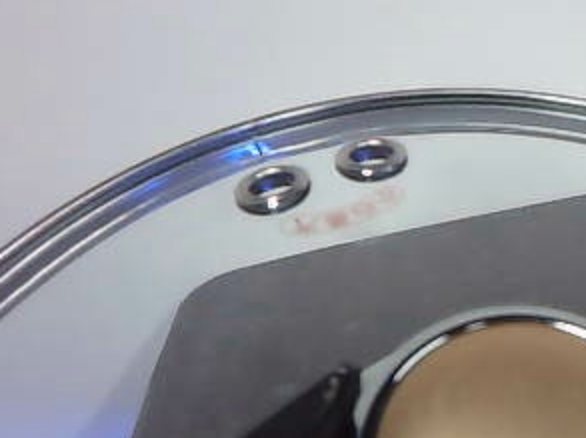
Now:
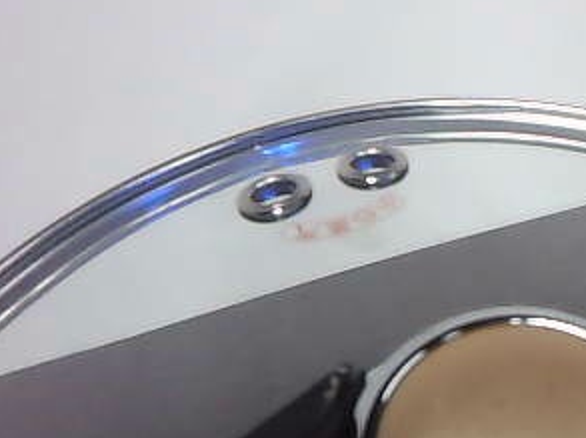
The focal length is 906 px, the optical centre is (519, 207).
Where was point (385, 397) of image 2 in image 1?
moved
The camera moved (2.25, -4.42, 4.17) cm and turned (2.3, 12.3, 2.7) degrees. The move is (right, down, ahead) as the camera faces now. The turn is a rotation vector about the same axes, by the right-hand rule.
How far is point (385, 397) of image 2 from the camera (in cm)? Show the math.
Same point in image 1: it moved, so can't triangulate
Depth: about 10.6 cm
